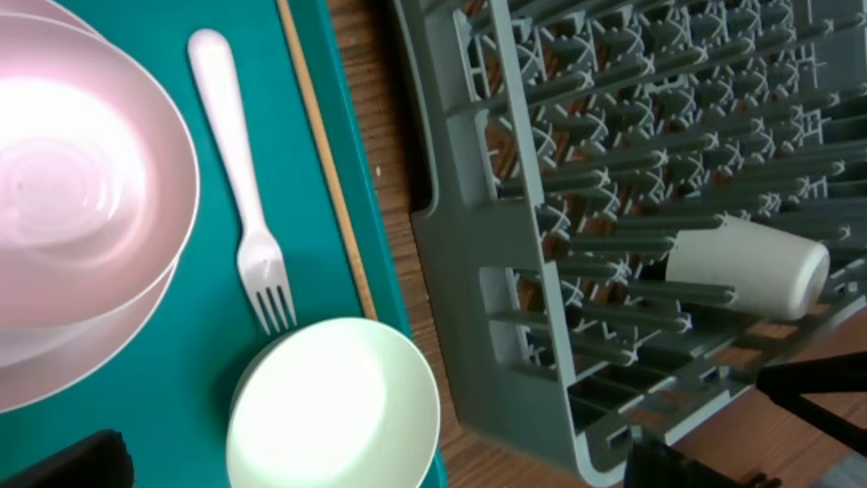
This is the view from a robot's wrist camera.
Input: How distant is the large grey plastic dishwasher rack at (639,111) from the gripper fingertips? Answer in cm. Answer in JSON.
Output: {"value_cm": 37.6}
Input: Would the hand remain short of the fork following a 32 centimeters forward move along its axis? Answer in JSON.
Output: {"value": false}
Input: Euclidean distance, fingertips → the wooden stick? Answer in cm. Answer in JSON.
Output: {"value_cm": 22.0}
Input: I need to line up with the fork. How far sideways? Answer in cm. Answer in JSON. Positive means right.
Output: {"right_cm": -6.5}
